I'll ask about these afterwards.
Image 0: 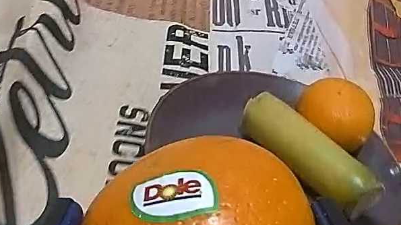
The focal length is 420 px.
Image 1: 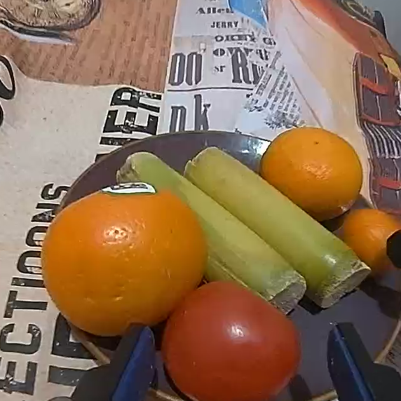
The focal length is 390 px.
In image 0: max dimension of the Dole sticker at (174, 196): 2.0 centimetres
